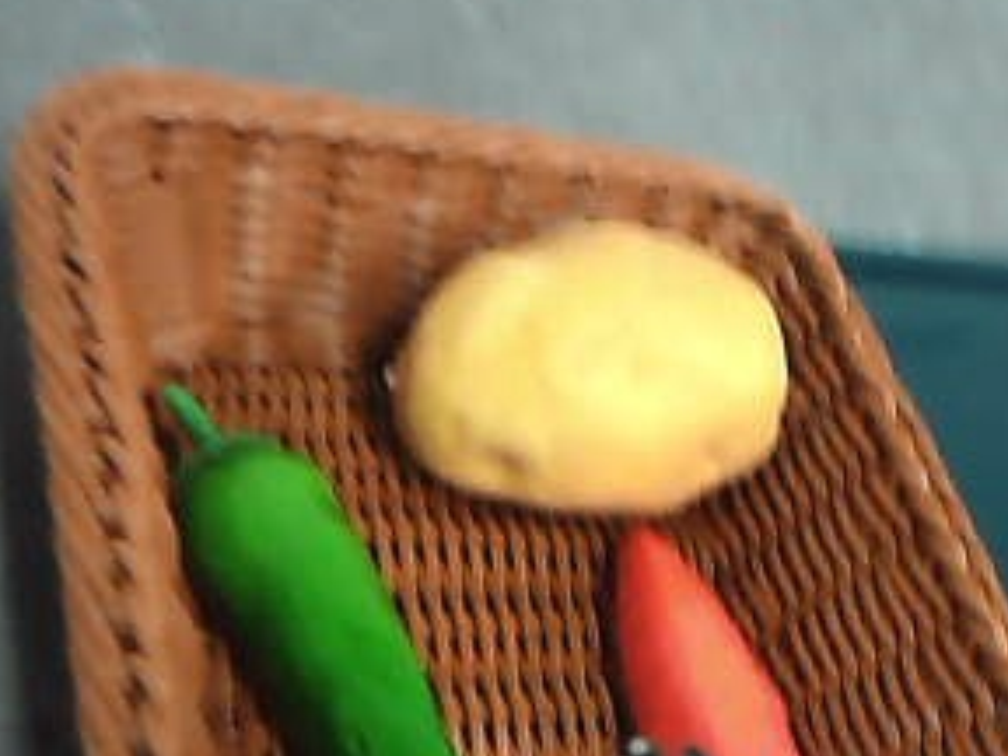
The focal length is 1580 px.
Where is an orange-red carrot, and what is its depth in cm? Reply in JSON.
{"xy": [719, 701], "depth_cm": 32.6}
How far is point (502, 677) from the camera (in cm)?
33.8
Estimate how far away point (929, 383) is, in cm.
48.8
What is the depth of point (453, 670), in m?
0.334
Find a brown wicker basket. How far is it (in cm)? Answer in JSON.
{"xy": [99, 551], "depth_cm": 25.4}
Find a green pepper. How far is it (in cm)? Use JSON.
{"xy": [330, 659], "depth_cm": 28.7}
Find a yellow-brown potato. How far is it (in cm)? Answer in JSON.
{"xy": [589, 365], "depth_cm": 32.9}
